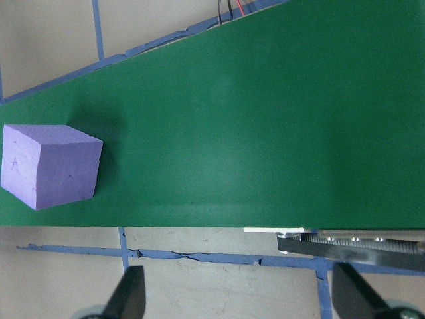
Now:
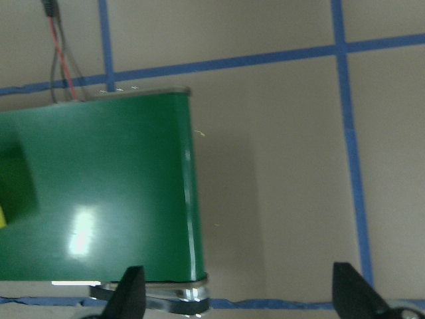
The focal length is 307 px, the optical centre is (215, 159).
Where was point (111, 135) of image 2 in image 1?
[317, 39]
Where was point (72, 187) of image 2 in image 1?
[266, 113]
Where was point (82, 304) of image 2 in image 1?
[260, 263]
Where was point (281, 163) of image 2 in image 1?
out of view
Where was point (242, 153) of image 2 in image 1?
out of view
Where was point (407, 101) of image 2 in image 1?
out of view
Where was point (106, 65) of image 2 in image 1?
out of view
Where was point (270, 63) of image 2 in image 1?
out of view
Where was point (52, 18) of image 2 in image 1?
out of view
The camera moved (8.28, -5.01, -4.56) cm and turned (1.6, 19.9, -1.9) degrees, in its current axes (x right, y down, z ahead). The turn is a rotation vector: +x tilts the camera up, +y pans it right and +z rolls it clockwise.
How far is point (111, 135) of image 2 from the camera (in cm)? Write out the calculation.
Same point in image 1: (317, 39)
Lens distortion: small
Without the rotation = (317, 39) rotated by (-1.6, -19.9, 1.9) degrees = (210, 56)
Disparity in x = 210 - 111 = 99 px
Pixels from centre = 210 - 215 = -5 px
Depth = (focal length * move right - pixels from centre * move ahead) / disparity = (307 * 8.28 - (-5) * (-4.56)) / 99 = (2541.96 - 22.8) / 99 = 2519.16 / 99 = 25.4 cm
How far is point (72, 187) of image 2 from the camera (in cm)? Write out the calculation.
Same point in image 1: (266, 113)
Lens distortion: small
Without the rotation = (266, 113) rotated by (-1.6, -19.9, 1.9) degrees = (160, 122)
Disparity in x = 160 - 72 = 88 px
Pixels from centre = 160 - 215 = -55 px
Depth = (focal length * move right - pixels from centre * move ahead) / disparity = (307 * 8.28 - (-55) * (-4.56)) / 88 = (2541.96 - 250.8) / 88 = 2291.16 / 88 = 26.0 cm
